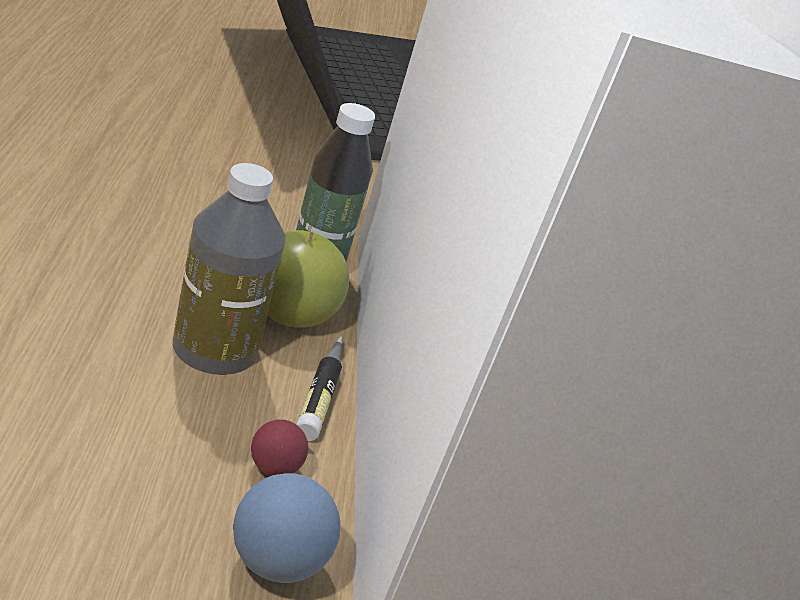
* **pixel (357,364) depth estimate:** 81.4 cm
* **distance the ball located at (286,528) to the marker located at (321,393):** 17.6 cm
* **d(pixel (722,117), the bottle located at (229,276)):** 41.7 cm
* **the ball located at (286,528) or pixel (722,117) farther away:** the ball located at (286,528)
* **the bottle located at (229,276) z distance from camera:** 70.9 cm
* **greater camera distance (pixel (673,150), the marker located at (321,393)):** the marker located at (321,393)
